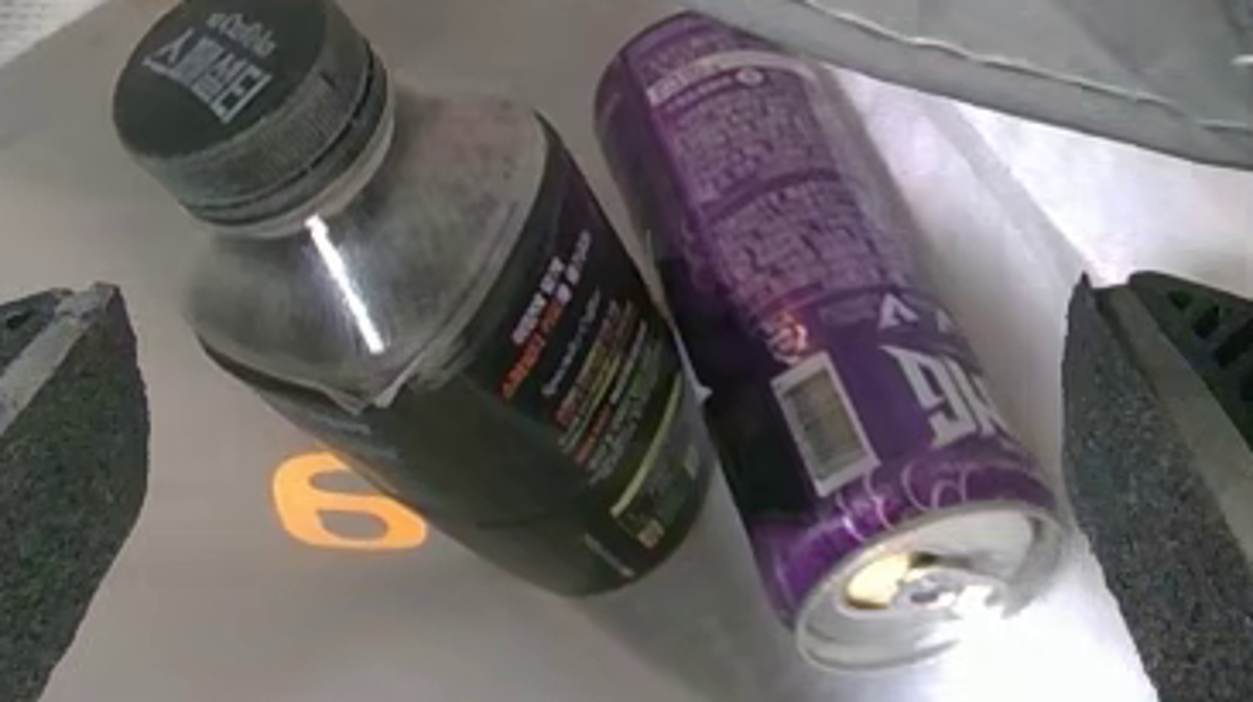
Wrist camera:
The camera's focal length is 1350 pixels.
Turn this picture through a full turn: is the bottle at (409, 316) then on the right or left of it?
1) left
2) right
1
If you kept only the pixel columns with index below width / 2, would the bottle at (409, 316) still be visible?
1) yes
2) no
1
